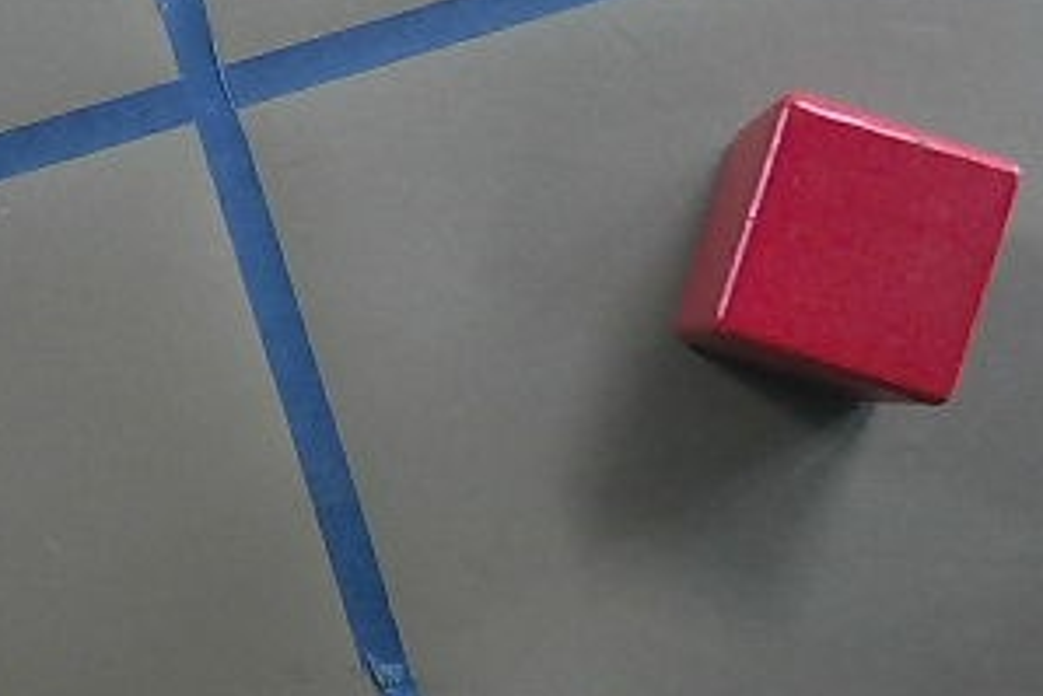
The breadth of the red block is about 2.2 in.
